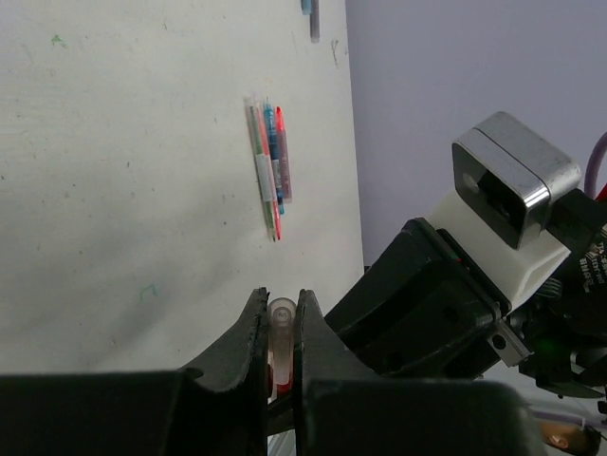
<question>the depth at the point at (250, 32)? Tell me briefly.</question>
<answer>Approximately 355 mm.</answer>
<question>Between the point at (487, 246) and the point at (425, 58), which is nearer the lens? Answer in a sentence.</question>
<answer>The point at (487, 246) is nearer.</answer>
<question>What depth would a depth sensor at the camera report for the point at (150, 268)? Answer in a sentence.</question>
<answer>Its depth is about 240 mm.</answer>
<question>In this picture, how far from the camera is the point at (233, 190)? Tell me briefly.</question>
<answer>Roughly 331 mm.</answer>
